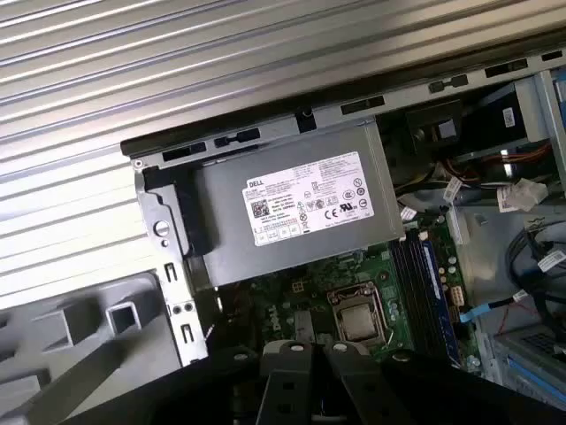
What would the power supply located at x=292, y=208 measure tip to tip?
Options: 8 centimetres | 12 centimetres | 18 centimetres
Answer: 12 centimetres
Can I get the width of the power supply located at x=292, y=208?
Options: 8 centimetres | 16 centimetres
Answer: 8 centimetres
The socket located at x=358, y=321 or the power supply located at x=292, y=208: which one is farther away from the camera?
Options: the socket | the power supply
Answer: the socket
